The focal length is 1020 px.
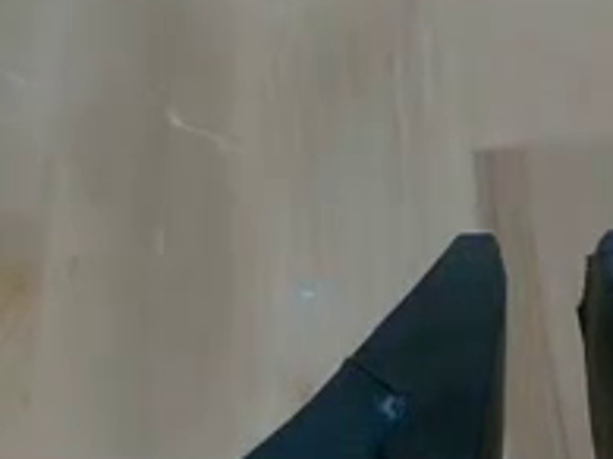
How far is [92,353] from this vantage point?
20.8cm

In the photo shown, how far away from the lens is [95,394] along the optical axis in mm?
205

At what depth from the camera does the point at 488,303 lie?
8.6 cm

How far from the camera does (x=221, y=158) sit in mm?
218

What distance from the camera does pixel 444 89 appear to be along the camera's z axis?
213 mm

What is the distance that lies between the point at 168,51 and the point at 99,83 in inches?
0.63

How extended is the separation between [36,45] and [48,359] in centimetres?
7.2

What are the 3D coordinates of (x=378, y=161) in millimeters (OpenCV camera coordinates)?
(15, -14, 210)

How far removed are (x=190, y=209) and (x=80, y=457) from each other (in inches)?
1.98

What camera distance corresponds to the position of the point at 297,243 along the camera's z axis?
8.16 inches

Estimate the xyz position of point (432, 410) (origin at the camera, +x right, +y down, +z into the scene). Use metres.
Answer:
(0.009, 0.012, 0.069)

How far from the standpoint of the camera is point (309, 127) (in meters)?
0.216

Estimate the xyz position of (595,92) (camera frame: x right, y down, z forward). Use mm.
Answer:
(60, -28, 206)

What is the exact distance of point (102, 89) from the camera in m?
0.230

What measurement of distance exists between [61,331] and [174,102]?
2.04 inches

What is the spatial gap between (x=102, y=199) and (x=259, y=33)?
0.158 feet

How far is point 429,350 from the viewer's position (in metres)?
0.078
